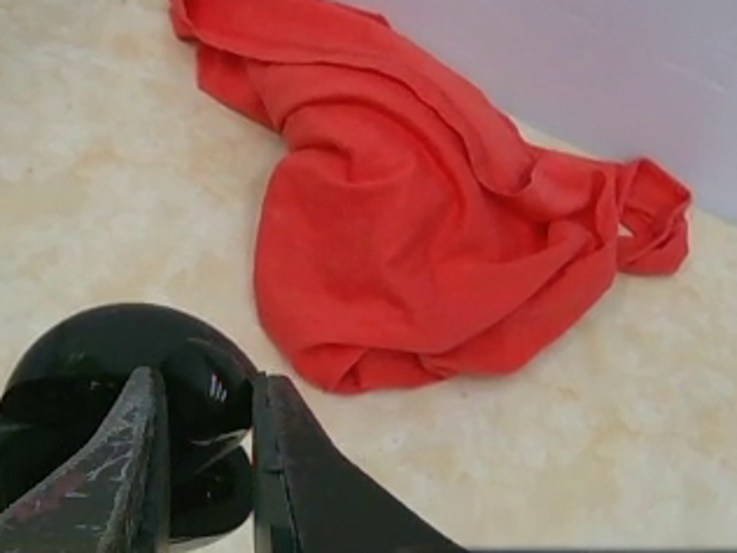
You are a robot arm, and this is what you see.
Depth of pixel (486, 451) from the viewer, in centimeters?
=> Close to 52.4cm.
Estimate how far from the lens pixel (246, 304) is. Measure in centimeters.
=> Roughly 53.1cm from the viewpoint.
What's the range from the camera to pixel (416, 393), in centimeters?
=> It's 53.2cm away.
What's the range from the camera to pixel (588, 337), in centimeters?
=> Its depth is about 59.3cm.
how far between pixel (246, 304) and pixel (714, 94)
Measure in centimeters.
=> Around 34.4cm, point to point.
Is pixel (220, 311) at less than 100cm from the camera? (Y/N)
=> Y.
